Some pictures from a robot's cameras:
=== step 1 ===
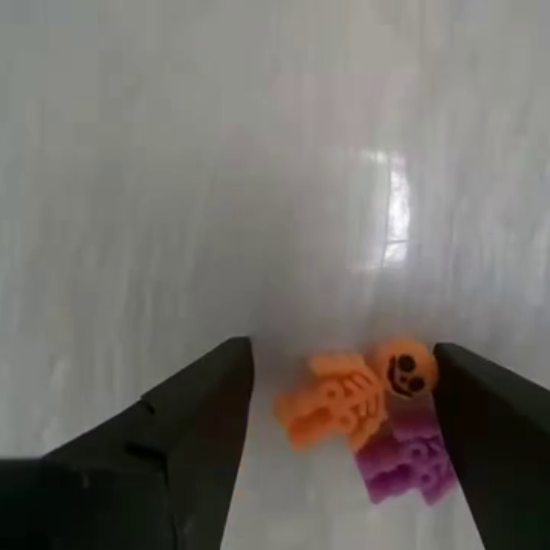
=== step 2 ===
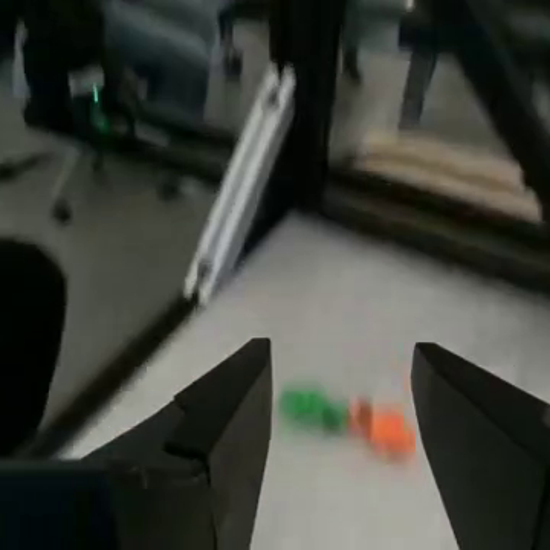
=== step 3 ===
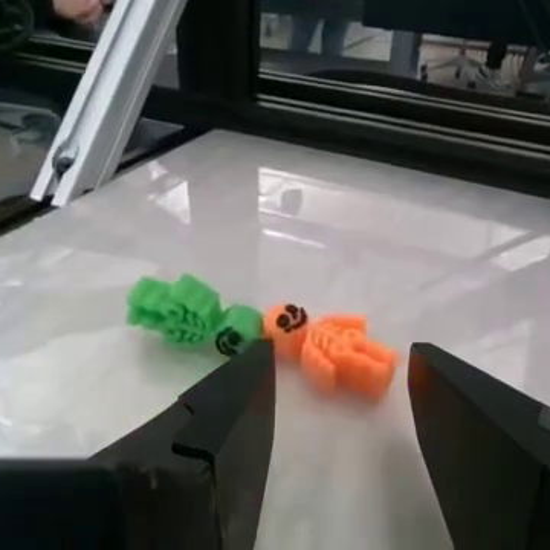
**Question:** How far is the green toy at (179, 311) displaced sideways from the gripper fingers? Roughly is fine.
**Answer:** For the green toy at (179, 311): 40 mm to the left.

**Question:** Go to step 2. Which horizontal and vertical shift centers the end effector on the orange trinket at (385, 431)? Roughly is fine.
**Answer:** The offset is 32 mm to the right and 93 mm down.

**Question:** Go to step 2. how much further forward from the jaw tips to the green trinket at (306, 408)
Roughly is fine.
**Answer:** It's 108 mm.

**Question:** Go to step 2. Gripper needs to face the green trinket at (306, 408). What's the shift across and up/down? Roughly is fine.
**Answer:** Correction is 5 mm to the left and 89 mm down.

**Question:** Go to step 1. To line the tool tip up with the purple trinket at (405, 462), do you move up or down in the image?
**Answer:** The gripper should go down.

